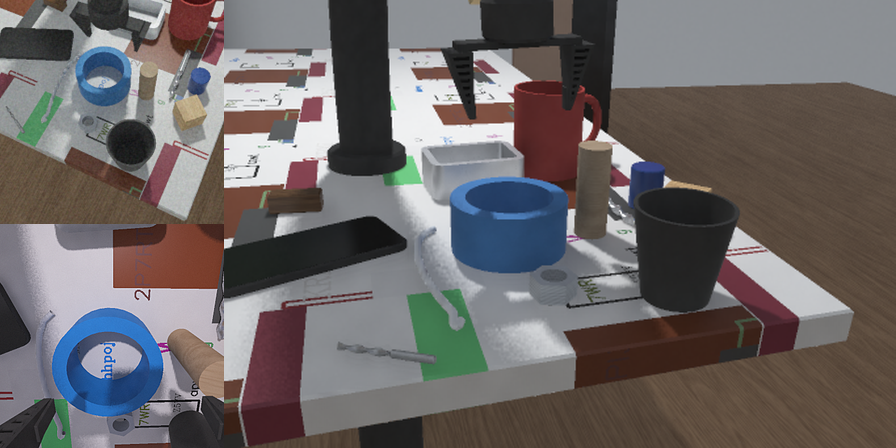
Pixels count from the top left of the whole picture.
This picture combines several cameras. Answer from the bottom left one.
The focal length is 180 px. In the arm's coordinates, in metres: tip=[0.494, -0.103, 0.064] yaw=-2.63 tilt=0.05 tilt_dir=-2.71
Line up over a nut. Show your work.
Nut: at (121, 425)
Going straight down, the gripper lands at: (121, 337)
Error right in the image ≈ -0.003 m
Error up in the image ≈ -0.118 m
Image right, in the arm's axes = (cos(yaw), sin(yaw)) = (cos(-2.63), sin(-2.63)) = (-0.872, -0.490)
Image up, in the arm's axes = (-sin(yaw), cos(yaw)) = (0.490, -0.872)
Move = error right × image right + error up × image up = -0.003 × (-0.872, -0.490) + (-0.118) × (0.490, -0.872) = (-0.055, 0.104) m
Goal = tip + move = (0.494, -0.103) + (-0.055, 0.104) = (0.439, 0.001) m
Distance to move = √((-0.055)² + 0.104²) = 0.118 m
Lined up to begin with (within 0.02 m)? 0.118 ≥ 0.02, so no
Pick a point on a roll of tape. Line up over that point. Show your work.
Roll of tape: at (101, 390)
Going straight down, the gripper lands at: (121, 337)
Error right in the image ≈ -0.024 m
Error up in the image ≈ -0.053 m
Image right, in the arm's axes = (cos(yaw), sin(yaw)) = (cos(-2.63), sin(-2.63)) = (-0.872, -0.490)
Image up, in the arm's axes = (-sin(yaw), cos(yaw)) = (0.490, -0.872)
Move = error right × image right + error up × image up = -0.024 × (-0.872, -0.490) + (-0.053) × (0.490, -0.872) = (-0.005, 0.058) m
Goal = tip + move = (0.494, -0.103) + (-0.005, 0.058) = (0.489, -0.045) m
Distance to move = √((-0.005)² + 0.058²) = 0.058 m
Lined up to begin with (within 0.02 m)? 0.058 ≥ 0.02, so no
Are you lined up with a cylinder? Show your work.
Cylinder: at (204, 364)
Going straight down, the gripper lands at: (121, 337)
Error right in the image ≈ 0.058 m
Error up in the image ≈ 0.004 m
Image right, in the arm's axes = (cos(yaw), sin(yaw)) = (cos(-2.63), sin(-2.63)) = (-0.872, -0.490)
Image up, in the arm's axes = (-sin(yaw), cos(yaw)) = (0.490, -0.872)
Move = error right × image right + error up × image up = 0.058 × (-0.872, -0.490) + 0.004 × (0.490, -0.872) = (-0.049, -0.032) m
Goal = tip + move = (0.494, -0.103) + (-0.049, -0.032) = (0.445, -0.135) m
Distance to move = √((-0.049)² + (-0.032)²) = 0.059 m
Lined up (within 0.02 m)? 0.059 ≥ 0.02, so no
